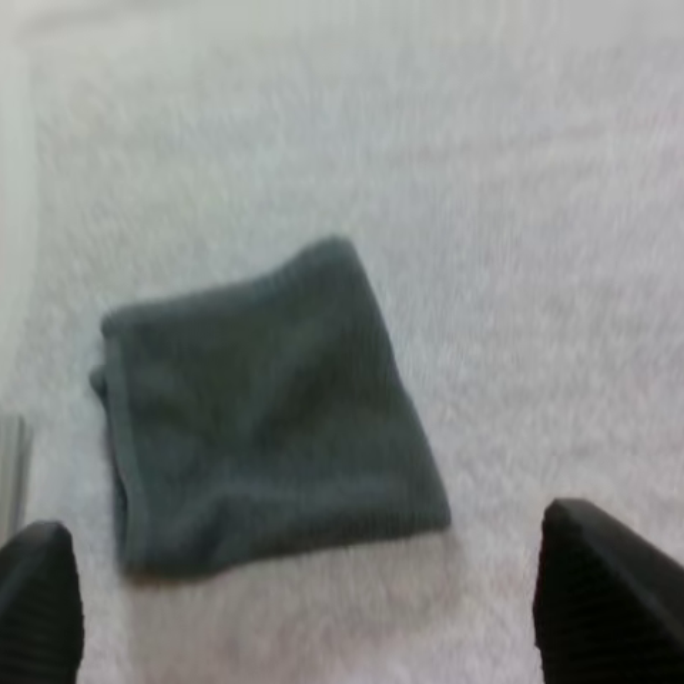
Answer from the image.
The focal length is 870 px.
Would the folded towel make it through a 7.1 cm-wide passage? Reply YES or NO. -> NO
How far away does the folded towel sit from the point where this was shot (cm)? -> 41.0 cm from the camera.
